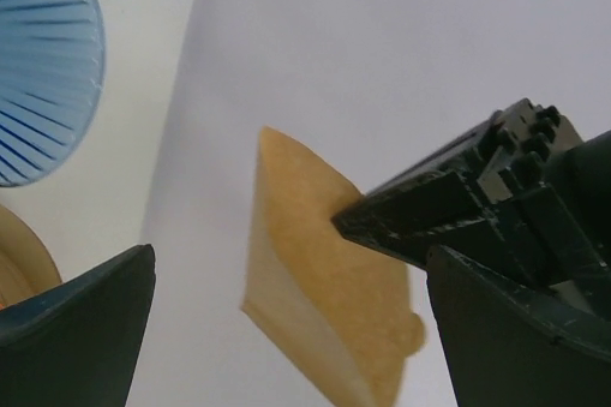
Along the gripper's pointing direction, how far is the fingertip plane from the filter? Round it. Tell me briefly. 3 inches.
Does aligning the hand with the filter involve moving right? No
